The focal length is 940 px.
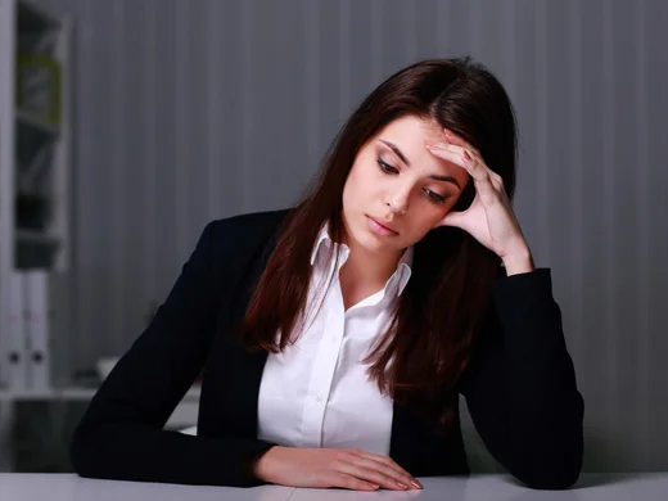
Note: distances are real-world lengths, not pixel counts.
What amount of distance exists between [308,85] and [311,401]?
221cm

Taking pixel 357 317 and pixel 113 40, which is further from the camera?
pixel 113 40

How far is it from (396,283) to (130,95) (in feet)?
7.34

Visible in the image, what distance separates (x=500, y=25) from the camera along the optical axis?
3.35 meters

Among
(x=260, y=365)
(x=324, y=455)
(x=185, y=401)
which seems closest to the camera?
(x=324, y=455)

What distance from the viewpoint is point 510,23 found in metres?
3.36

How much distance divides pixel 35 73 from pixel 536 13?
5.78ft

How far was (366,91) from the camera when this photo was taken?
335 centimetres

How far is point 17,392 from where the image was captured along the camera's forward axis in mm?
2781

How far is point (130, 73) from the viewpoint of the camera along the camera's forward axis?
3398mm

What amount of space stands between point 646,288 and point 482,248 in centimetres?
210

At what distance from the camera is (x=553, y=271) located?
335cm

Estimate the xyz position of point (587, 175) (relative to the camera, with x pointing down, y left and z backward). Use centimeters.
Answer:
(-27, -90, -332)

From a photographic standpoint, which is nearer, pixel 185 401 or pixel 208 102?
pixel 185 401

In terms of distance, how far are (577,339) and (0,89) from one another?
2.10 m

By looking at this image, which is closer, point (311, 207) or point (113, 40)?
point (311, 207)

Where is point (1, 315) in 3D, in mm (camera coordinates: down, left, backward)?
(194, 990, -2803)

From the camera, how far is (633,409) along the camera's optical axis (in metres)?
3.36

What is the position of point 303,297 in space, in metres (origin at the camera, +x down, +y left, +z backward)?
(0.07, 0.04, -1.37)

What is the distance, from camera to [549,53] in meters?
3.34

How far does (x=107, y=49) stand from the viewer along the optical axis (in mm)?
3407

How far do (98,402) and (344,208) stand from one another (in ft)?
1.43

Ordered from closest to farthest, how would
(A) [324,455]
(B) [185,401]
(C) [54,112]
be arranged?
1. (A) [324,455]
2. (B) [185,401]
3. (C) [54,112]
